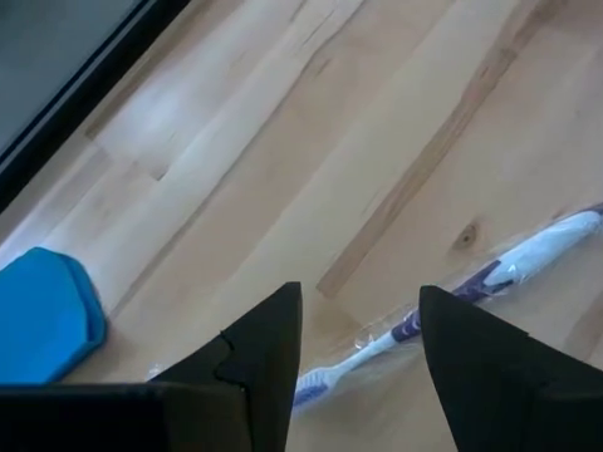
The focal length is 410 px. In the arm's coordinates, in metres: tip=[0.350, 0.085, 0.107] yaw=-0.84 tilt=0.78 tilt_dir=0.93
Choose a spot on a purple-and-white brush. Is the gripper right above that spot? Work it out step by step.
Purple-and-white brush: at (483, 270)
Where the gripper would land: (385, 346)
Error right in the image ≈ 0.049 m
Error up in the image ≈ 0.032 m
Image right, in the arm's axes = (cos(yaw), sin(yaw)) = (cos(-0.84), sin(-0.84)) = (0.667, -0.745)
Image up, in the arm's axes = (-sin(yaw), cos(yaw)) = (0.745, 0.667)
Move = error right · image right + error up · image up = 0.049 · (0.667, -0.745) + 0.032 · (0.745, 0.667) = (0.057, -0.015) m
New position = tip + move = (0.350, 0.085) + (0.057, -0.015) = (0.407, 0.070) m
Length of the move = √(0.057² + (-0.015)²) = 0.059 m
Lined up (within 0.02 m)? 0.059 ≥ 0.02, so no
